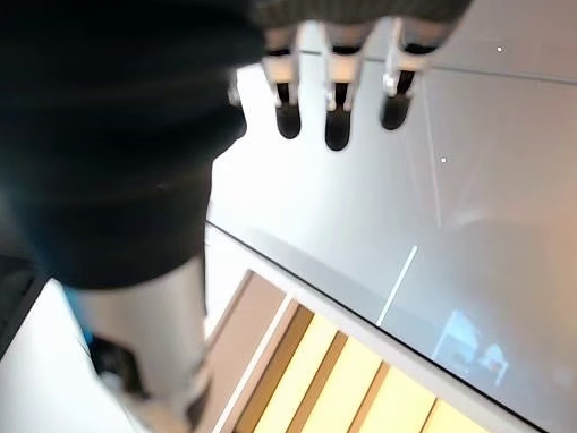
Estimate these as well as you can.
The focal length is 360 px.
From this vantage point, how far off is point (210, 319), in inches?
31.8 in
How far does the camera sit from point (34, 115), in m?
0.050 m
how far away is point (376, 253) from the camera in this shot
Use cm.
51.0 cm
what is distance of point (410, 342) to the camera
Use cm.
46.9 cm
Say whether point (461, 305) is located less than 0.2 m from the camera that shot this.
no
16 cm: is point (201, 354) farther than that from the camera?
no
